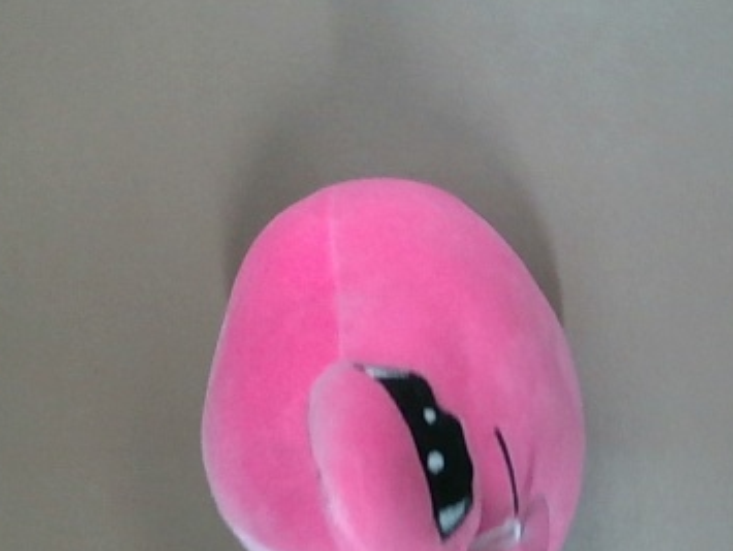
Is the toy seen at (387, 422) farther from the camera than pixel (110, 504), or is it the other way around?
pixel (110, 504)
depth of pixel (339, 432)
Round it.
19 centimetres
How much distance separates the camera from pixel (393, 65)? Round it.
34 centimetres
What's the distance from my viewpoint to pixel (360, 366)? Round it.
21 centimetres
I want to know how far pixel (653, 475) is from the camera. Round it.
36 centimetres
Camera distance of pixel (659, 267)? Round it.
34 centimetres
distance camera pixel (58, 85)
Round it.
37 centimetres
